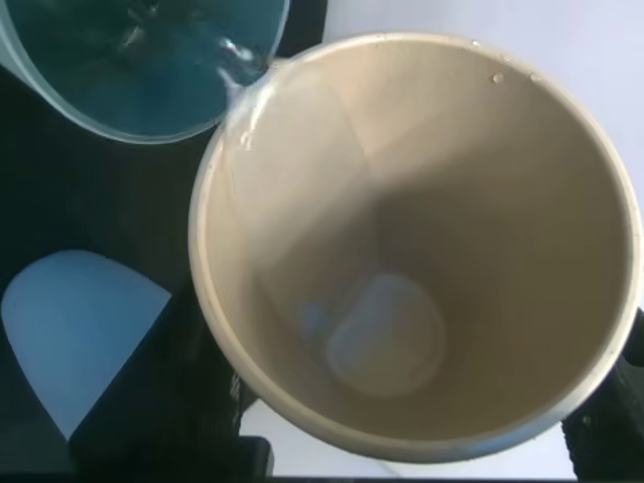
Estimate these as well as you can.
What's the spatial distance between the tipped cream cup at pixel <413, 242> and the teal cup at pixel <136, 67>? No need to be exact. The distance is about 4 inches.
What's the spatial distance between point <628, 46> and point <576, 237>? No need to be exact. The distance is about 9 inches.
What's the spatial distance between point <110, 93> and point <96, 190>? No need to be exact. The distance is about 5 inches.
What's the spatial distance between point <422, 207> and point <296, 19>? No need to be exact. The distance is about 7 inches.
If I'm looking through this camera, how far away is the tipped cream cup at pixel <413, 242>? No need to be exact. The depth is 5 inches.
